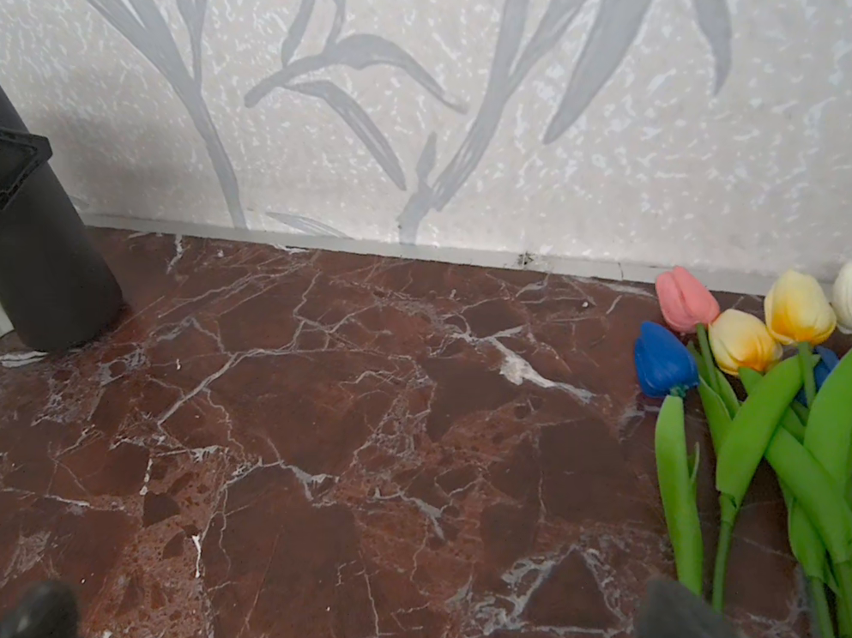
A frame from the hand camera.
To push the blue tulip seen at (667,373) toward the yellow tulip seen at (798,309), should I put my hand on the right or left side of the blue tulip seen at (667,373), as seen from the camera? left
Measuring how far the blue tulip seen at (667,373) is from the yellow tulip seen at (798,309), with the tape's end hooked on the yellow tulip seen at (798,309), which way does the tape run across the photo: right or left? left
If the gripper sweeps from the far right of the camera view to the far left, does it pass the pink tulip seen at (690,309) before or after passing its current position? before
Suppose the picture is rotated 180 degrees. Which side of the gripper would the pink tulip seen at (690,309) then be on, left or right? left
